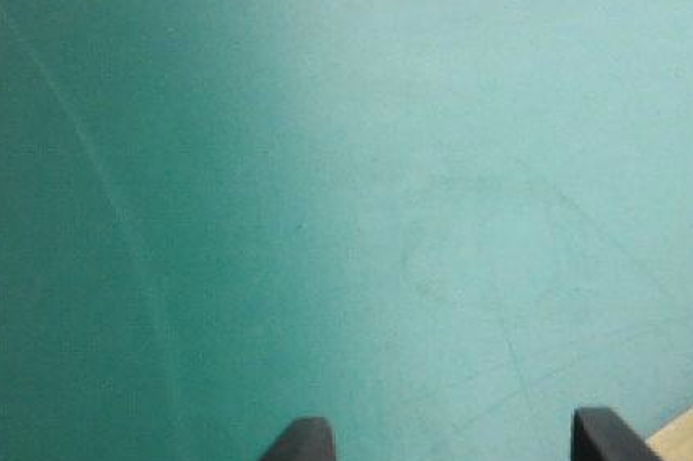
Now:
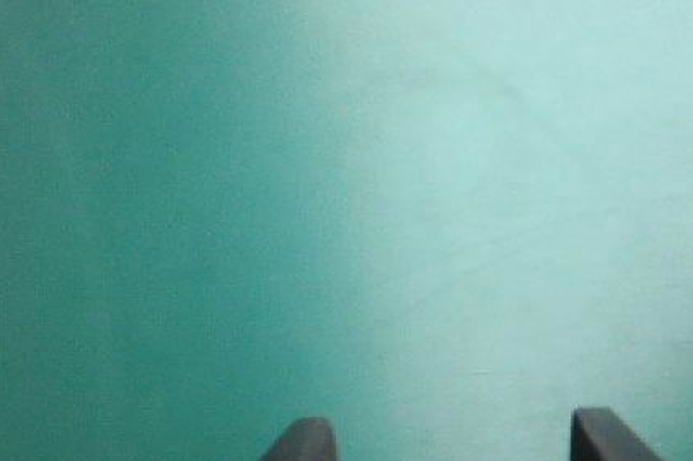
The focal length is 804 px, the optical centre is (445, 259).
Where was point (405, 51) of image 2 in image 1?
[460, 159]
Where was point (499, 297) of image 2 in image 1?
[556, 401]
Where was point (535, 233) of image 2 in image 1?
[589, 339]
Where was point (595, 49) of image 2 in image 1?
[639, 166]
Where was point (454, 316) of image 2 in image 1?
[512, 419]
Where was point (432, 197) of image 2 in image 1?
[488, 300]
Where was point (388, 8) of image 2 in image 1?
[444, 119]
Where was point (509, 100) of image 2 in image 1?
[560, 209]
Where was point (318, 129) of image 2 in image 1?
[378, 229]
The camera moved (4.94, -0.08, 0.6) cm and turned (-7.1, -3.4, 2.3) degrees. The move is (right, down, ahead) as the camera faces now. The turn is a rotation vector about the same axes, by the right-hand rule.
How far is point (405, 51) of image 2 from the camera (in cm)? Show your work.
Match in image 1: (460, 159)
Lens distortion: small
With the camera's turn undone = (460, 159) rotated by (7.1, 3.4, -2.3) degrees = (503, 54)
Parallax in x = 503 - 405 = 98 px
Pixels from centre = 503 - 445 = 58 px
Depth = (focal length × move right - pixels from centre × move ahead) / parallax = (804 × 4.94 - 58 × 0.6) / 98 = (3971.76 - 34.8) / 98 = 3936.96 / 98 = 40.2 cm
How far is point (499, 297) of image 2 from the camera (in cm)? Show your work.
Match in image 1: (556, 401)
Lens distortion: small
With the camera's turn undone = (556, 401) rotated by (7.1, 3.4, -2.3) degrees = (607, 295)
Parallax in x = 607 - 499 = 108 px
Pixels from centre = 607 - 445 = 162 px
Depth = (focal length × move right - pixels from centre × move ahead) / parallax = (804 × 4.94 - 162 × 0.6) / 108 = (3971.76 - 97.2) / 108 = 3874.56 / 108 = 35.9 cm
